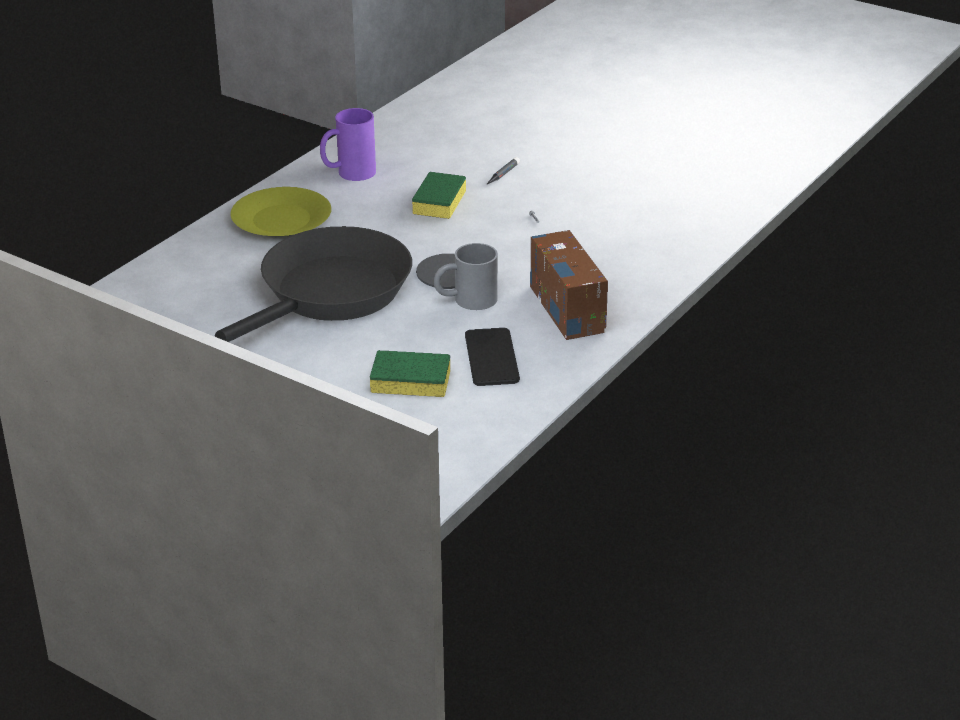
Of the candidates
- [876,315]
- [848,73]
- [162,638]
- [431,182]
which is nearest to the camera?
[162,638]

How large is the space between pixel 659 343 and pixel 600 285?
1237mm

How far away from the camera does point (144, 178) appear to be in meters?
4.460

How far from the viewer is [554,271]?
2627 mm

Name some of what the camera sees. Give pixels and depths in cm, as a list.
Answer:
- sponge (439,195): 295.1 cm
- marker (504,170): 306.5 cm

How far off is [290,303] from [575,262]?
17.33 inches

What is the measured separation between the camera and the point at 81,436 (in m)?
2.604

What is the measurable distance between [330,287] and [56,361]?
455 millimetres

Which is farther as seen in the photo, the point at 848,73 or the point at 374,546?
the point at 848,73

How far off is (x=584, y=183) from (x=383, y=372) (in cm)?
70.6

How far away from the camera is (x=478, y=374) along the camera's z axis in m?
2.546

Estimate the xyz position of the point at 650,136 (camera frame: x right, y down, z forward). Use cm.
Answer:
(31.5, -41.3, 319.7)

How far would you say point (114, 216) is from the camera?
4.297 meters

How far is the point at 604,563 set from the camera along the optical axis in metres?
3.208

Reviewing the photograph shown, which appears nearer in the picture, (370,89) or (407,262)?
(407,262)

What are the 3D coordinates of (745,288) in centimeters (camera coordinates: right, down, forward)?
(61.4, -16.5, 400.2)

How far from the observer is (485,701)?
291.8 cm

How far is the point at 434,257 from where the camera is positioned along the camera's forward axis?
2832mm
